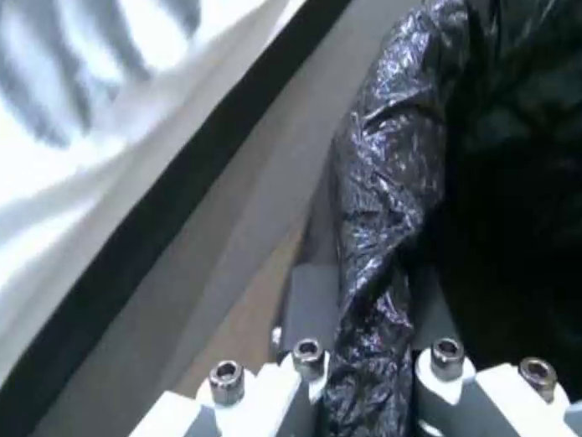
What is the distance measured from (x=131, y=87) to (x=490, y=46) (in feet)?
1.024

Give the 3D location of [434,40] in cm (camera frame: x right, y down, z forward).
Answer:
(4.6, -4.3, 13.3)

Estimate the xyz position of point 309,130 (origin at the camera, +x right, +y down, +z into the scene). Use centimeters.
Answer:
(3.3, -11.3, 71.6)

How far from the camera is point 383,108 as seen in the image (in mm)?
125

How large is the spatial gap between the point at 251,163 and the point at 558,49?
0.504 m

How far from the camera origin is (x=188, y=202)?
0.514 meters

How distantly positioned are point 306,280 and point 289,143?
57.6 centimetres

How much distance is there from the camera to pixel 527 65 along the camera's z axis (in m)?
0.153

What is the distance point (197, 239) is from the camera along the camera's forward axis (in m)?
0.576

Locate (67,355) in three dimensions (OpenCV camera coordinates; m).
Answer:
(-0.241, 0.111, 0.453)

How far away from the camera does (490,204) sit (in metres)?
0.186

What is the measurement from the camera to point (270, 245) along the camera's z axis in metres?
0.700

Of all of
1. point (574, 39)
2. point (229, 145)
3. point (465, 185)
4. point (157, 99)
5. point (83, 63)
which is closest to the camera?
point (574, 39)

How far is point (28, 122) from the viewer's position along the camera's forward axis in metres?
0.323

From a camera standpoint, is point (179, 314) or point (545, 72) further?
point (179, 314)

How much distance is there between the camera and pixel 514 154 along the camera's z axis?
172 millimetres

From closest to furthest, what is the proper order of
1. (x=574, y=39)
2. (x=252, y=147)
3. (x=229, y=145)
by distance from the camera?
1. (x=574, y=39)
2. (x=229, y=145)
3. (x=252, y=147)

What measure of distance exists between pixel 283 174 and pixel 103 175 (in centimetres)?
35.7

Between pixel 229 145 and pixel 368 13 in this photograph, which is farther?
pixel 368 13

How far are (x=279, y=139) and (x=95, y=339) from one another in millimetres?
340

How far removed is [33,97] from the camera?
322 mm

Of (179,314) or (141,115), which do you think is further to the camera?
(179,314)

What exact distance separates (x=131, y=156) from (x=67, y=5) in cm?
10.0
